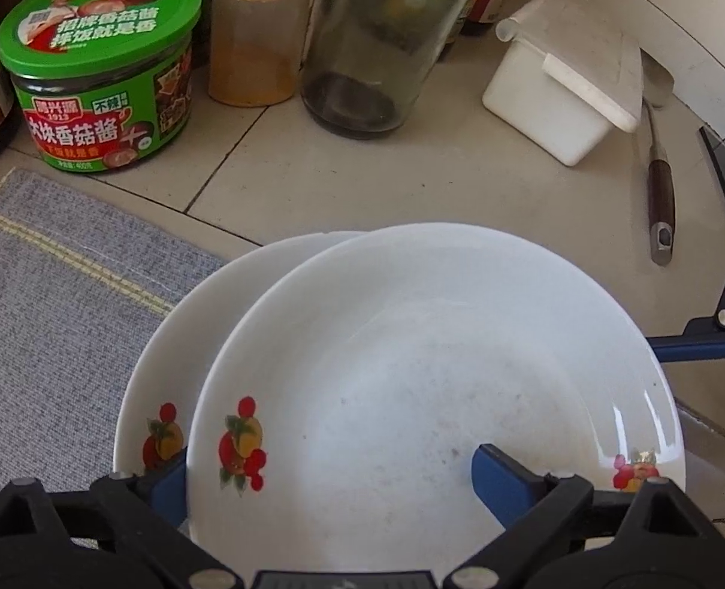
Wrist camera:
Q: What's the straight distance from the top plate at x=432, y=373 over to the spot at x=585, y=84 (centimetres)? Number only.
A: 21.7
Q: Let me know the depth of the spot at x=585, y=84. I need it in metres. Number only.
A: 0.238
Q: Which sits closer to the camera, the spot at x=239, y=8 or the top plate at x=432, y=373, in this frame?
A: top plate at x=432, y=373
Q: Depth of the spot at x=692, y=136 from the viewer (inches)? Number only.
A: 18.4
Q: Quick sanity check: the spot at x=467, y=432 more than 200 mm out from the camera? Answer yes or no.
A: no
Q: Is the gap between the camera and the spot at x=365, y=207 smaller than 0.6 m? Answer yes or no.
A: yes
